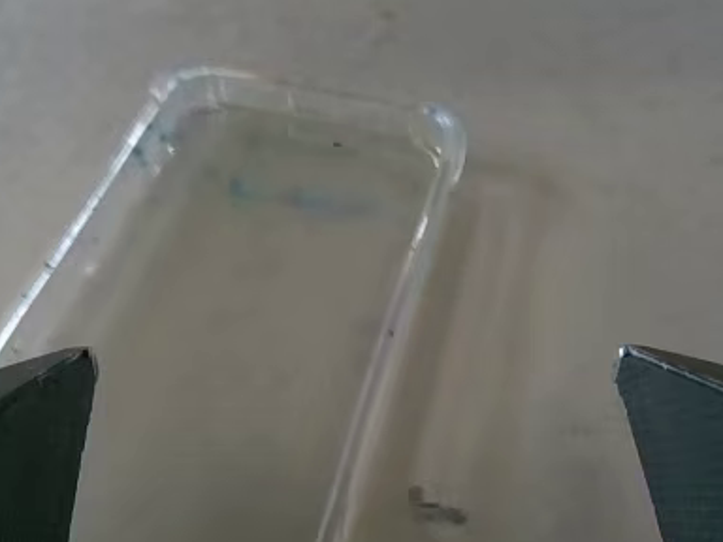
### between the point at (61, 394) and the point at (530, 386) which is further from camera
The point at (530, 386)

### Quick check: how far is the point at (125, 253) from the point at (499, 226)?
About 0.07 m

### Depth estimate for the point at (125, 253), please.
About 0.13 m

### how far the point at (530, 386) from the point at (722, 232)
About 0.05 m

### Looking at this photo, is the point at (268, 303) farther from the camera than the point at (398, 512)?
Yes

